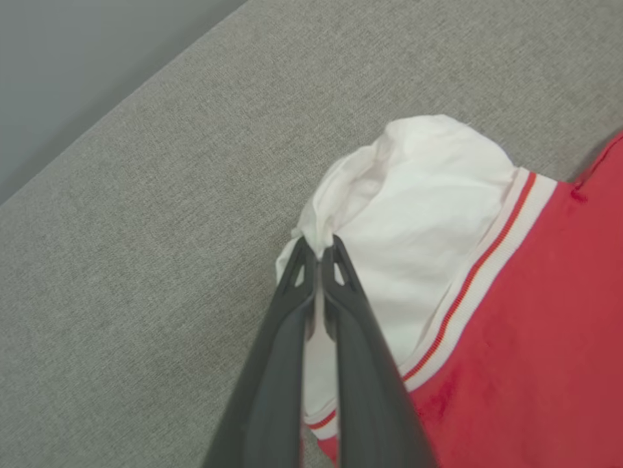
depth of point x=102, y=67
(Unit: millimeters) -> Roughly 338 mm.
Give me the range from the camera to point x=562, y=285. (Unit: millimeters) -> 141 mm, roughly.
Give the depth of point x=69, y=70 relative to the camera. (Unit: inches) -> The camera is 12.5 in from point x=69, y=70.
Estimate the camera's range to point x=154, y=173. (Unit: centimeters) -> 16.9 cm, roughly.
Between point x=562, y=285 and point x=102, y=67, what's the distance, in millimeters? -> Estimated: 452 mm.
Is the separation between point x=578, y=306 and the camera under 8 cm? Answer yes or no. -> no
